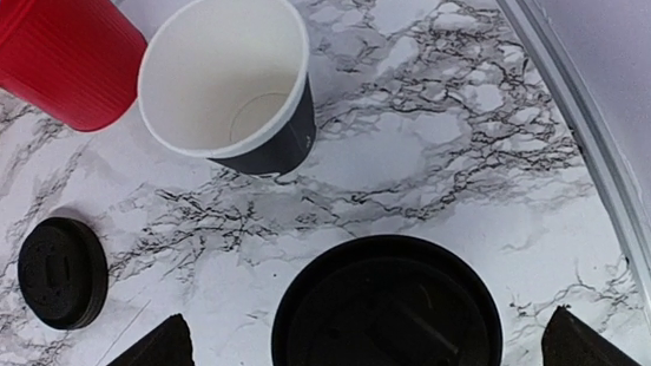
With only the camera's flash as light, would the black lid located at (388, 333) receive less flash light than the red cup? no
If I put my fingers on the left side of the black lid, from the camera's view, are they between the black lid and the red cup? yes
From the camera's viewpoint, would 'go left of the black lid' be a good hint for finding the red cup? yes
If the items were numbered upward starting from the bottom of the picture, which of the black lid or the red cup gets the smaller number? the black lid
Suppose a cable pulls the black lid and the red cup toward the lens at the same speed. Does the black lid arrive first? yes
